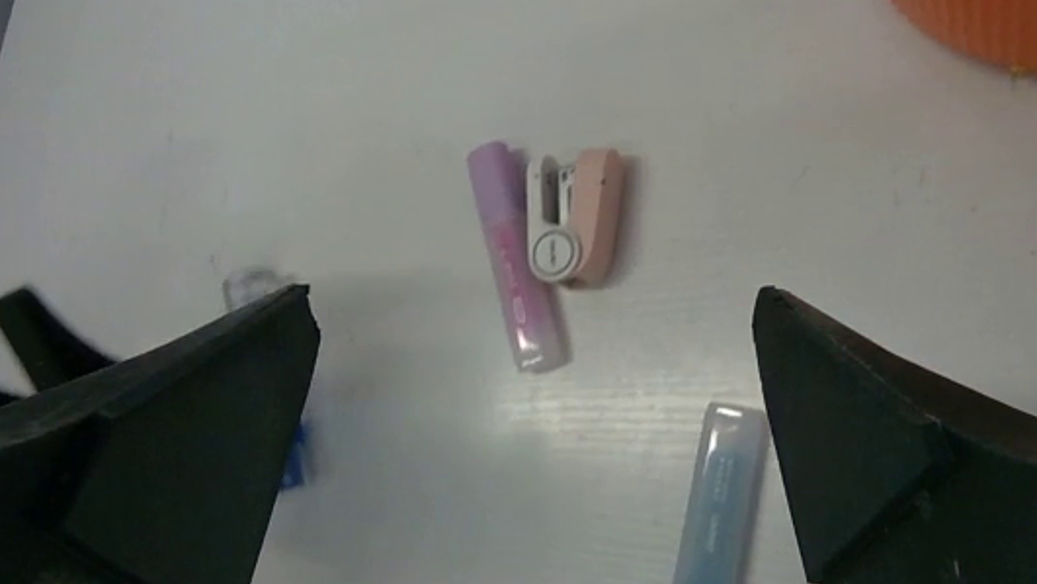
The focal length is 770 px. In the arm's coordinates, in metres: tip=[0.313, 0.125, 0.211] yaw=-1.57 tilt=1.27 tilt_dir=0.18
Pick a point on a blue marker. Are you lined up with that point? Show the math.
Blue marker: at (725, 477)
Going straight down, the gripper lands at: (790, 399)
Gap right in the image ≈ -0.029 m
Gap up in the image ≈ -0.030 m
Image right, in the arm's axes = (cos(yaw), sin(yaw)) = (cos(-1.57), sin(-1.57)) = (0.001, -1.000)
Image up, in the arm's axes = (-sin(yaw), cos(yaw)) = (1.000, 0.001)
Move = gap right × image right + gap up × image up = -0.029 × (0.001, -1.000) + (-0.030) × (1.000, 0.001) = (-0.030, 0.029) m
Target = tip + move = (0.313, 0.125) + (-0.030, 0.029) = (0.283, 0.154) m
Distance to move = √((-0.030)² + 0.029²) = 0.042 m
Lined up (within 0.02 m)? 0.042 ≥ 0.02, so no
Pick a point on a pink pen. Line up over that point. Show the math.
Pink pen: at (498, 184)
Going straight down, the gripper lands at: (790, 399)
Gap right in the image ≈ -0.130 m
Gap up in the image ≈ 0.110 m
Image right, in the arm's axes = (cos(yaw), sin(yaw)) = (cos(-1.57), sin(-1.57)) = (0.001, -1.000)
Image up, in the arm's axes = (-sin(yaw), cos(yaw)) = (1.000, 0.001)
Move = gap right × image right + gap up × image up = -0.130 × (0.001, -1.000) + 0.110 × (1.000, 0.001) = (0.110, 0.130) m
Target = tip + move = (0.313, 0.125) + (0.110, 0.130) = (0.423, 0.255) m
Distance to move = √(0.110² + 0.130²) = 0.170 m
Lined up before the move (within 0.02 m)? 0.170 ≥ 0.02, so no
